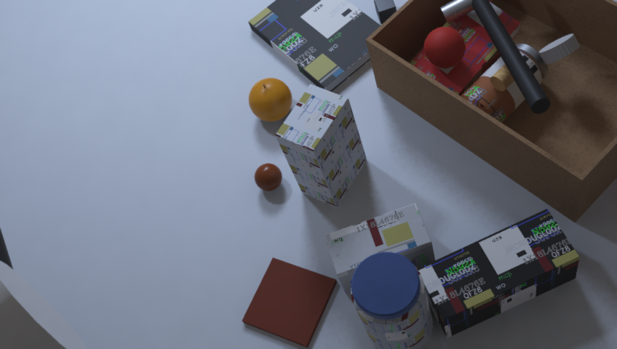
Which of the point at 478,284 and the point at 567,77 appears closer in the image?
the point at 478,284

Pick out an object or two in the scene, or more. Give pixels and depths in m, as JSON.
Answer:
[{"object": "box", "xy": [378, 238], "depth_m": 1.032}, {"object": "ball", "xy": [268, 177], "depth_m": 1.162}]

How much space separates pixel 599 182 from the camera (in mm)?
1028

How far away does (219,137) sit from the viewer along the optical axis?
1.268 m

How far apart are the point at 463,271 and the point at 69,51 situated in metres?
0.869

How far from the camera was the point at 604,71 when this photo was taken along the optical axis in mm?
1168

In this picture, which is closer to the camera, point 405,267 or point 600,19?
point 405,267

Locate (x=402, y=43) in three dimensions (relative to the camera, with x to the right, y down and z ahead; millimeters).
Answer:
(149, -207, 1215)

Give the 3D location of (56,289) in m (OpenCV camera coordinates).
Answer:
(-0.390, 0.177, 1.191)

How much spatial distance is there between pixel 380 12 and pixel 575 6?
0.312 m

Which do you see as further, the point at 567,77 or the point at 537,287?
the point at 567,77

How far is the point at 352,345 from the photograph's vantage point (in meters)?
1.043

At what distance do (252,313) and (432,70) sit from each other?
0.453 meters

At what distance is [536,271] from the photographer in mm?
965

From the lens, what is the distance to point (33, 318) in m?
0.477

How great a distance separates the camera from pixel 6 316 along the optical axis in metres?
0.475

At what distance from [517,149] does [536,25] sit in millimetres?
305

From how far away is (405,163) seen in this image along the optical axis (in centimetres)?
116.7
